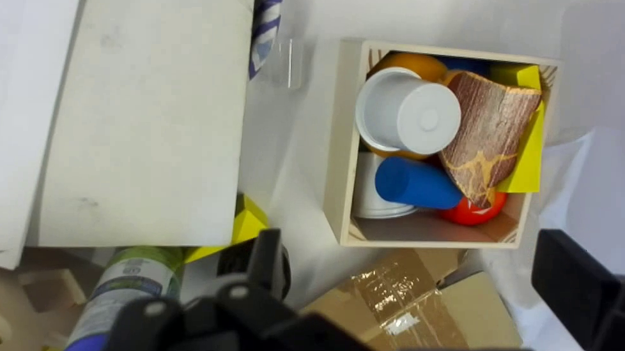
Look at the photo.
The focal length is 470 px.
Can you tell me whether the spot at <139, 262> or the brown cardboard at <416, 300> is closer to the camera?
the spot at <139, 262>
Locate a tan box with one point.
<344, 135>
